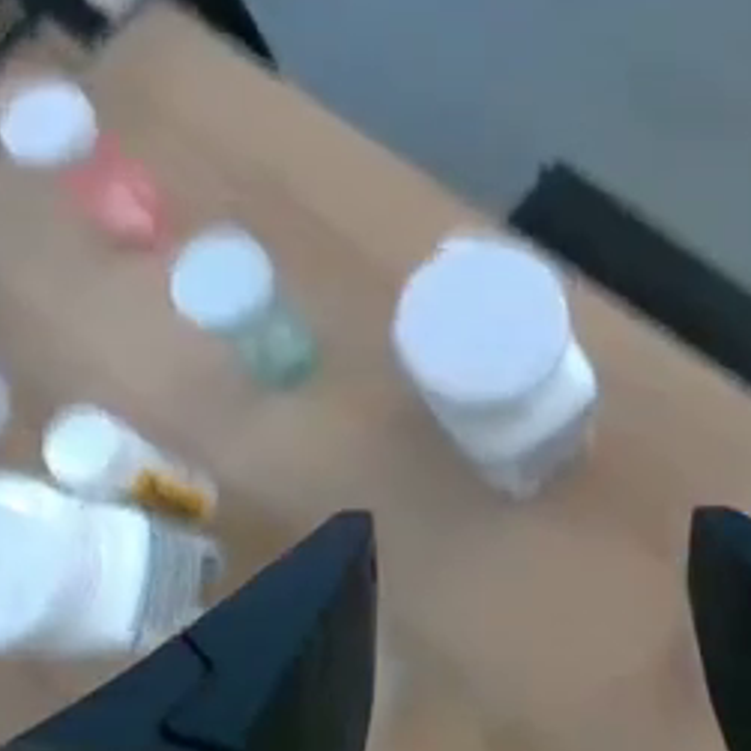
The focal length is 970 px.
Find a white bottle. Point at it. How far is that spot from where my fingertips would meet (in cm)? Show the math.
Where the fingertips would meet: at (552, 547), depth ≈ 10.9 cm
White bottle: at (492, 360), depth ≈ 21.6 cm
Ahead = object depth - fingertip depth = 21.6 - 10.9 = 10.7 cm
Right of the fingertips ≈ -0.3 cm
Down from the fingertips ≈ -2.3 cm
Distance = sqrt(ahead^2 + right^2 + down^2) = sqrt(10.7^2 + (-0.3)^2 + (-2.3)^2) = 10.9 cm
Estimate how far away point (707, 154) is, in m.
1.420
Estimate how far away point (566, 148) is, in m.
1.453
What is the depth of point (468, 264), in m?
0.223
